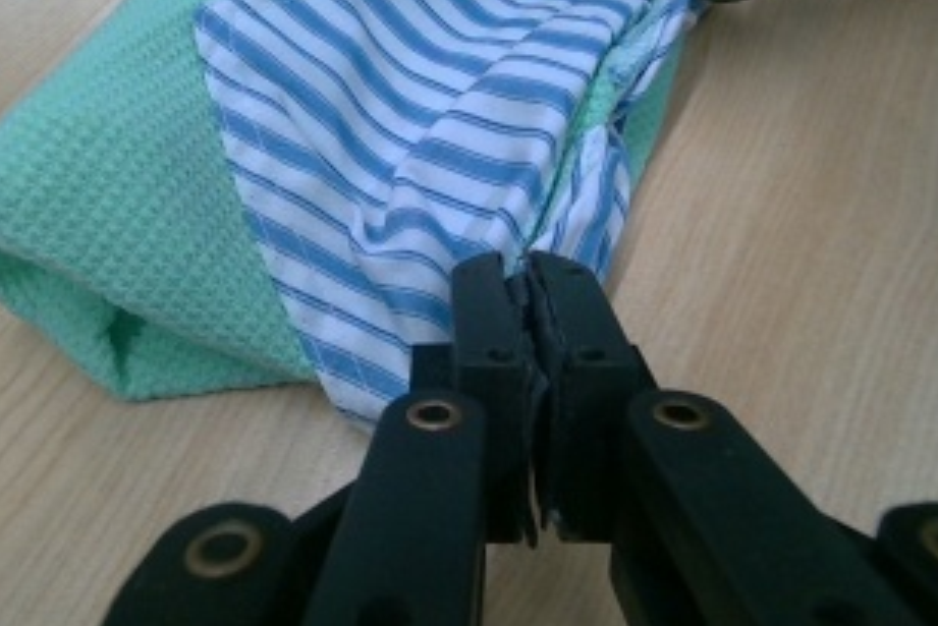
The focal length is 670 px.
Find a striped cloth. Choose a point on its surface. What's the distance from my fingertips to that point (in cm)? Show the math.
Where the fingertips would meet: pixel (503, 316), depth: about 11.4 cm
Striped cloth: pixel (435, 62), depth: about 15.1 cm
Ahead = object depth - fingertip depth = 15.1 - 11.4 = 3.7 cm
Right of the fingertips: about -1.2 cm
Down from the fingertips: about -5.5 cm
Straight-line distance = sqrt(ahead^2 + right^2 + down^2) = sqrt(3.7^2 + (-1.2)^2 + (-5.5)^2) = 6.7 cm
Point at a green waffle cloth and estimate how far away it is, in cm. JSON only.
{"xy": [87, 203], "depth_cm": 10.9}
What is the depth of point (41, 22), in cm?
18.0
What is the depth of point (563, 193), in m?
0.127
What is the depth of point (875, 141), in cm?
14.8
